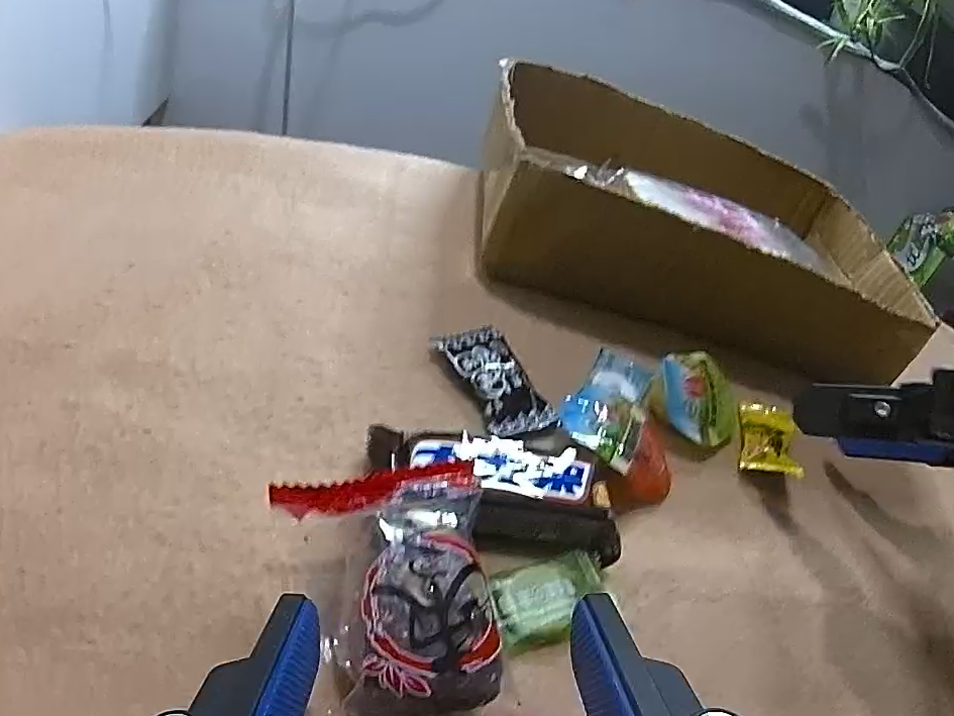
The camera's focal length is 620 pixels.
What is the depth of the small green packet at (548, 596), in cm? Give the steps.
Actual size ≈ 2.3 cm
Endpoints: (538, 563), (561, 640)
Size in pixels = √((561 - 538)² + (640 - 563)²) = 80 px
Depth = focal length × actual size / size in pixels = 620 × 2.3 / 80 = 17.8 cm
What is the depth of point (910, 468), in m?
0.279
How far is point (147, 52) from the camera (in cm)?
50.8
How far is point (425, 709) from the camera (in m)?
0.125
